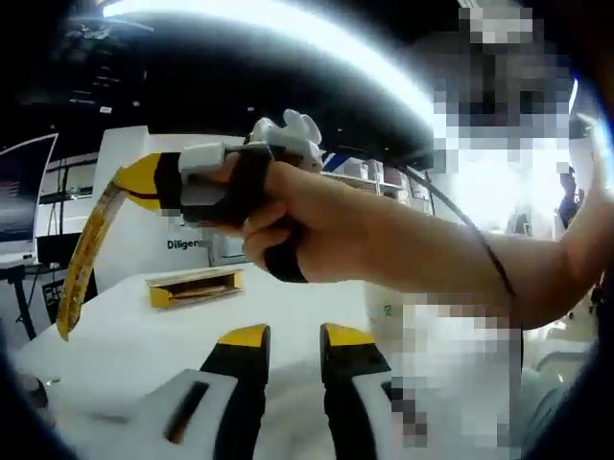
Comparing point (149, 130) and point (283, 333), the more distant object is point (149, 130).
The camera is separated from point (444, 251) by 100 millimeters.
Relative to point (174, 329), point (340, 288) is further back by 198 millimeters.
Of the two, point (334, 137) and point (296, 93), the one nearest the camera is point (296, 93).
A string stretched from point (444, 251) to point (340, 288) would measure 363 millimeters.
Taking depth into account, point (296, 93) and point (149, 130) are 2176 millimeters apart.
